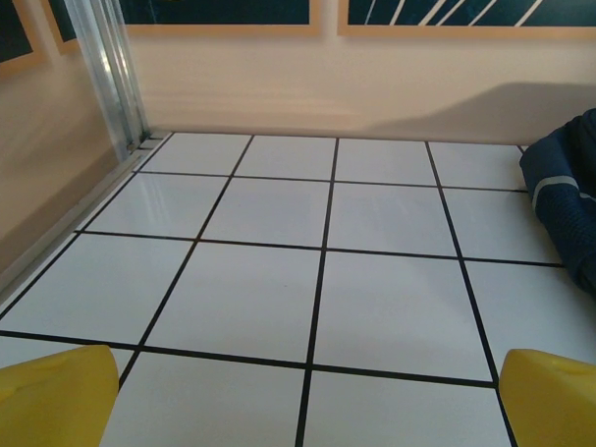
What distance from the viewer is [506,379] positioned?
9.1cm

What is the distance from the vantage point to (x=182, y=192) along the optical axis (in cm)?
36.5

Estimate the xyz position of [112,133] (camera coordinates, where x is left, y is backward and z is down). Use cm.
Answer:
(23.4, -49.0, -11.4)

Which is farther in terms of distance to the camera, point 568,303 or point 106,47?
point 106,47

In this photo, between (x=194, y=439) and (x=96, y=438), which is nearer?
(x=96, y=438)

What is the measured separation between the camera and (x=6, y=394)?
6.9 cm

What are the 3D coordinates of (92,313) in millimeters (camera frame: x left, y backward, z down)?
(132, -248, 58)

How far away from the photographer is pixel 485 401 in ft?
0.64

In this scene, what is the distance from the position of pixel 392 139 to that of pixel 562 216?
0.789 feet

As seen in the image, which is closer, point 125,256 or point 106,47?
point 125,256

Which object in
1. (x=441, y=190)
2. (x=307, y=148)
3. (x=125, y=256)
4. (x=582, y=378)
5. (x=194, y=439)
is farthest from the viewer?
(x=307, y=148)

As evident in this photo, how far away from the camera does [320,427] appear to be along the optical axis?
0.19 metres

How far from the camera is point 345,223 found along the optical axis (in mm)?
319

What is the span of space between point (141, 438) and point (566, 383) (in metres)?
0.18

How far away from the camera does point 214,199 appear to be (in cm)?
35.3

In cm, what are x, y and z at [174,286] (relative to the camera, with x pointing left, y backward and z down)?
(8.5, -26.7, 4.3)

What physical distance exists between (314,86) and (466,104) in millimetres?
178

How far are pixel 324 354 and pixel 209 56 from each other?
1.242 feet

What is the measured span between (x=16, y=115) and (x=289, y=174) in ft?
0.84

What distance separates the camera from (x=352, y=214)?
32.9 cm

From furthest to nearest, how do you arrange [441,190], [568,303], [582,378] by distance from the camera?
[441,190], [568,303], [582,378]

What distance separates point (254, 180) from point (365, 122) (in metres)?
0.18

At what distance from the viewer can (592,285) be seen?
234 mm
